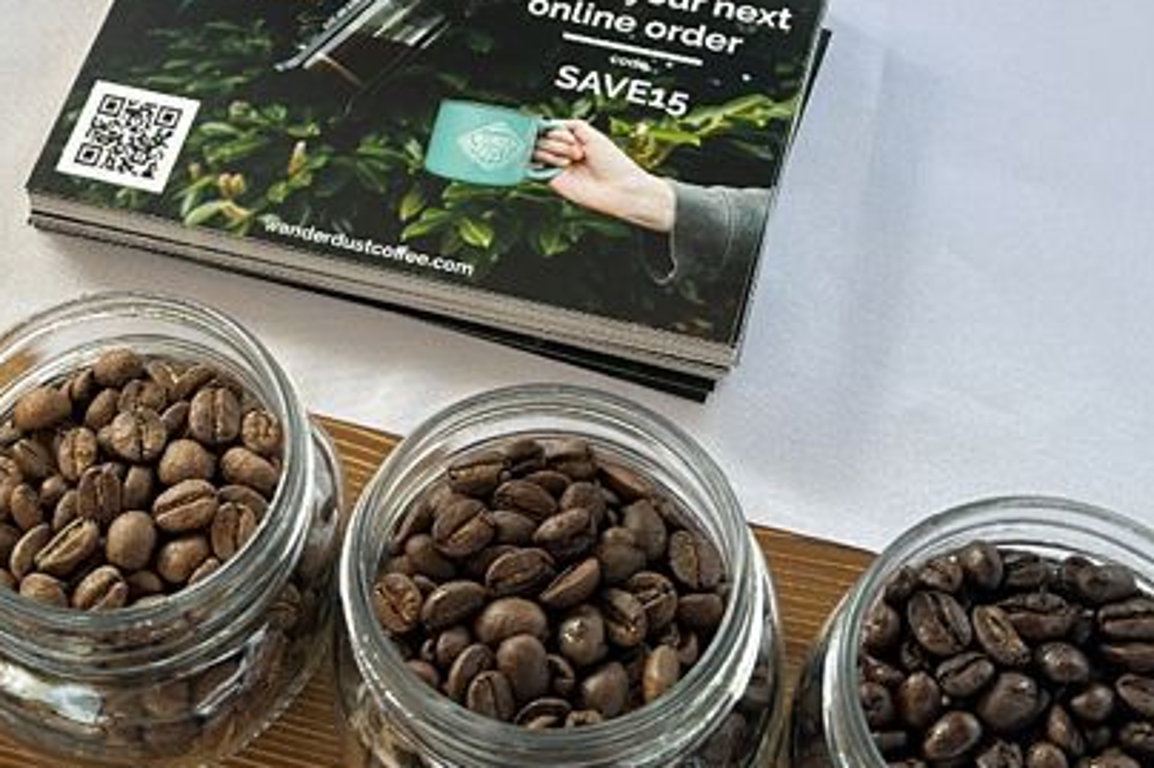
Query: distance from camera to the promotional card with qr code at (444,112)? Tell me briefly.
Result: Roughly 62.3 cm from the viewpoint.
